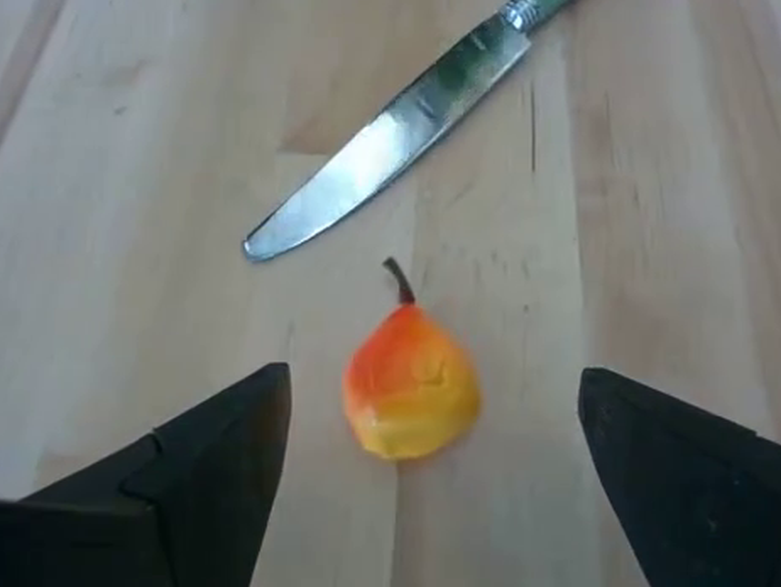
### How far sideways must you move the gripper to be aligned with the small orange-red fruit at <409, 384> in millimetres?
5 mm to the left

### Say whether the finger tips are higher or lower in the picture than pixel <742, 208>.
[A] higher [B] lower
[B]

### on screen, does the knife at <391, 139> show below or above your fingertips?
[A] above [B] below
[A]

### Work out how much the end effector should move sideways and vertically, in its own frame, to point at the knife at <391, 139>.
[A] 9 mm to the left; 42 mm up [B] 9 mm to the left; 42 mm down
[A]

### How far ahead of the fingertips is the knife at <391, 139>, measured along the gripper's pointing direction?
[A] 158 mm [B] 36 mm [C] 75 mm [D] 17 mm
[C]

